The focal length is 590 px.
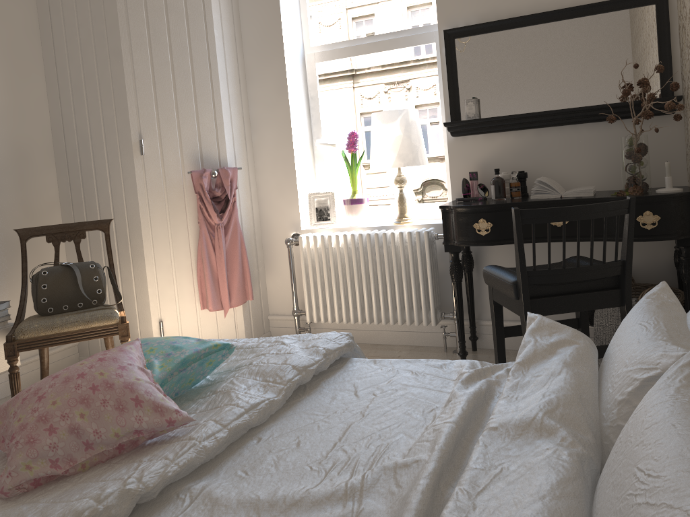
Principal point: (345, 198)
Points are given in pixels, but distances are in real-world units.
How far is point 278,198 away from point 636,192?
2015 mm

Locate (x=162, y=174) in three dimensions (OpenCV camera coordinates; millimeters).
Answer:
(-1033, -136, 3356)

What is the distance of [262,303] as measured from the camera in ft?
12.2

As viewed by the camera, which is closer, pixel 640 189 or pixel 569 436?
pixel 569 436

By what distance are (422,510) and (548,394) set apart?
1.33 feet

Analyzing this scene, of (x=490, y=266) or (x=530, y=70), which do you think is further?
(x=530, y=70)

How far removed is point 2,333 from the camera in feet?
9.25

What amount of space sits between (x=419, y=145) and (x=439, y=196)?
380mm

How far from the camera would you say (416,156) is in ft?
10.9

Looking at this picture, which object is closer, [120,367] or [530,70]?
[120,367]

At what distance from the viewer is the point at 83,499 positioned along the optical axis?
98 cm

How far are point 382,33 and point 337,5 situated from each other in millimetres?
364

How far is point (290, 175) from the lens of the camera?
12.0 feet

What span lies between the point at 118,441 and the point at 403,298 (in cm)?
224

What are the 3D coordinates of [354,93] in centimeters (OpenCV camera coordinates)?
(6, -65, 370)

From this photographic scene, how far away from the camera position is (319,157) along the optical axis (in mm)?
3827

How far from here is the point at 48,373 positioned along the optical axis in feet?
9.82

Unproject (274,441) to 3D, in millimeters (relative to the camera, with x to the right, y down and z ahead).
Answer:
(-152, 526, 1284)

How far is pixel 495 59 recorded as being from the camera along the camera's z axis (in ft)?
10.1

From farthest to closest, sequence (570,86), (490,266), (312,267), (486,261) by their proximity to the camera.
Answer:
(312,267) → (486,261) → (570,86) → (490,266)

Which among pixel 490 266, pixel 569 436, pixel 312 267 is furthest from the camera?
pixel 312 267

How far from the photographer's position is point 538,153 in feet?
10.0

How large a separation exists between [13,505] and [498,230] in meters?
2.17
